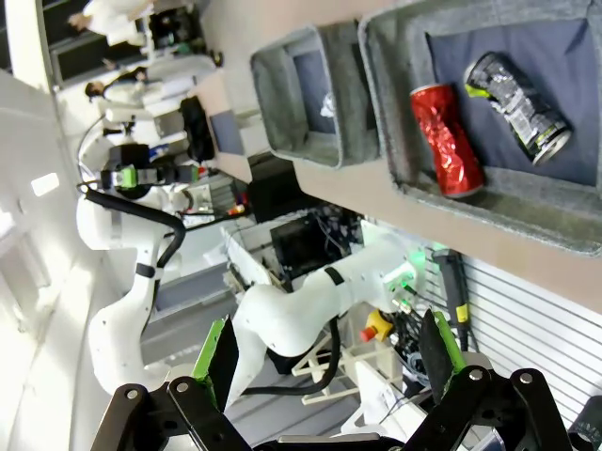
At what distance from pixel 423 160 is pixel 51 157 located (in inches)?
196.81

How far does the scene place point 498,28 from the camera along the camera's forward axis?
0.260 metres

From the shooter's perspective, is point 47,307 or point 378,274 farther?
point 47,307

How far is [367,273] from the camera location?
0.772m

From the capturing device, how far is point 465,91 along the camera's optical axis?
0.337m

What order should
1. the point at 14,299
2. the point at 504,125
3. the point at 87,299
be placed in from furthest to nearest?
the point at 87,299
the point at 14,299
the point at 504,125

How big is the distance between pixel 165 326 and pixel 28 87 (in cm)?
392.6

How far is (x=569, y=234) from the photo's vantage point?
235 mm

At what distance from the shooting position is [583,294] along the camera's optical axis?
0.281m

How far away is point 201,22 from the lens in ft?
12.426

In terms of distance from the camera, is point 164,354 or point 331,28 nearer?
point 331,28

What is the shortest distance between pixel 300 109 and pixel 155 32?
448.4 cm

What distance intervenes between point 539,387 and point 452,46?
0.364 meters

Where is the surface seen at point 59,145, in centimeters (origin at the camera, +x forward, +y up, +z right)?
(433.5, 137.4, -371.4)

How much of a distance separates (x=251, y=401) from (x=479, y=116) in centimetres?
392.8

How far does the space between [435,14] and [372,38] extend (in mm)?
81

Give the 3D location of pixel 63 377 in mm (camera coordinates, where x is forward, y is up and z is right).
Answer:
(2154, -1160, -1901)

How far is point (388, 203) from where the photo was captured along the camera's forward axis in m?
0.571

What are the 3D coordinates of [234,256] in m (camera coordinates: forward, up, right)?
(2.603, -0.171, -0.491)

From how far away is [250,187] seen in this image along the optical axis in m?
1.733

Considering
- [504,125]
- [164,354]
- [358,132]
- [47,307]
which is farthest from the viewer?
[164,354]

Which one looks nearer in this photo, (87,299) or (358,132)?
(358,132)

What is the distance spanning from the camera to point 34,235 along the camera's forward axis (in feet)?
8.723
